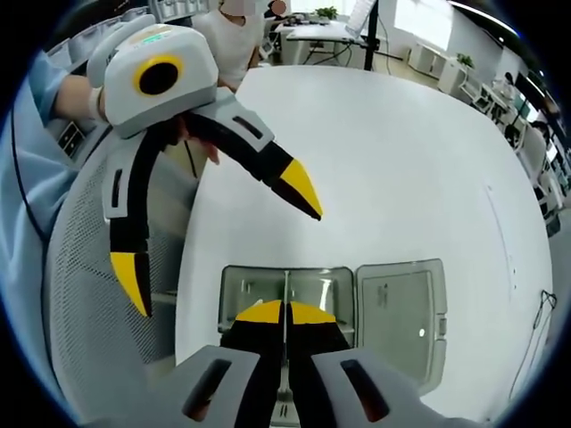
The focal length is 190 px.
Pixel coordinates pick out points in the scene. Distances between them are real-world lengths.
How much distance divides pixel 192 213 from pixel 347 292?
0.218 meters

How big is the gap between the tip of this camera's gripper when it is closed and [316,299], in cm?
6.9

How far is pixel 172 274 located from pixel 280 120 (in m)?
0.317

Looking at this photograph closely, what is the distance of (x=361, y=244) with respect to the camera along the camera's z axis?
20.8 cm

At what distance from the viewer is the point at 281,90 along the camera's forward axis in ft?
1.244

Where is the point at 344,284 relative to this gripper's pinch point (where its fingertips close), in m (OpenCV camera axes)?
(0.051, 0.000, 0.037)

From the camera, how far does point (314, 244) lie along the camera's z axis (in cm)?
21.2

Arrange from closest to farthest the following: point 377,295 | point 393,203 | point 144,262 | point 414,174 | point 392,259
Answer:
1. point 144,262
2. point 377,295
3. point 392,259
4. point 393,203
5. point 414,174

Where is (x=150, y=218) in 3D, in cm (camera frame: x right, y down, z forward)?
(-17.8, -0.1, 20.3)

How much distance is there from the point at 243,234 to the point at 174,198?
11.7 centimetres

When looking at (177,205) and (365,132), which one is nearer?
(177,205)

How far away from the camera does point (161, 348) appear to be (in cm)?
17.9

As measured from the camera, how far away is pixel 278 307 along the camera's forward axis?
10.1 centimetres

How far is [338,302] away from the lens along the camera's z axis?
177mm

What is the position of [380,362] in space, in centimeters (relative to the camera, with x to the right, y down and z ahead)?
(3.2, 4.9, 4.5)

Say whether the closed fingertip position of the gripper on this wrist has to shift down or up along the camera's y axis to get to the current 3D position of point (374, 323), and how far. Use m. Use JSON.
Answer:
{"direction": "down", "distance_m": 0.037}

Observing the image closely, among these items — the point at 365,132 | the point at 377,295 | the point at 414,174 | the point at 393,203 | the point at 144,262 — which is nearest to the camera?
the point at 144,262

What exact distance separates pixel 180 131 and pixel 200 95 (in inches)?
1.99

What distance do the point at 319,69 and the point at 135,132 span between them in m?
0.576

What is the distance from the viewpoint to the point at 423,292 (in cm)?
15.2

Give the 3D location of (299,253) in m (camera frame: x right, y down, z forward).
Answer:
(0.015, 0.039, 0.209)

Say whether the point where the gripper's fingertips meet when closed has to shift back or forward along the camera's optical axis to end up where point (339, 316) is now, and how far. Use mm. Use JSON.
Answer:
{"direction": "forward", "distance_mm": 42}

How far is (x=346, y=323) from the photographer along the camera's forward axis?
0.149m

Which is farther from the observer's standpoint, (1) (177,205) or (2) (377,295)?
(1) (177,205)

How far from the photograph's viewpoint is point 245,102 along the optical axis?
1.197 feet

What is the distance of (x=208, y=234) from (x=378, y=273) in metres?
0.202
